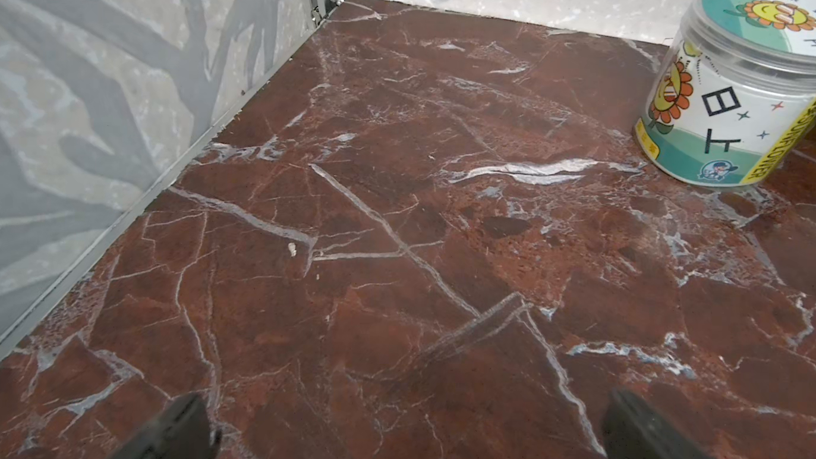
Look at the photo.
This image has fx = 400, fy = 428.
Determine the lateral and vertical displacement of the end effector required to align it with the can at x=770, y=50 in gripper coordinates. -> Right: 175mm, up: 56mm
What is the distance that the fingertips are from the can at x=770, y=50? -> About 229mm
